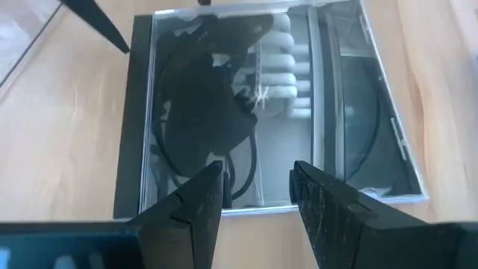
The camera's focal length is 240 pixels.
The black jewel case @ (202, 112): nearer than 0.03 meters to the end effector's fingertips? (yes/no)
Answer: no
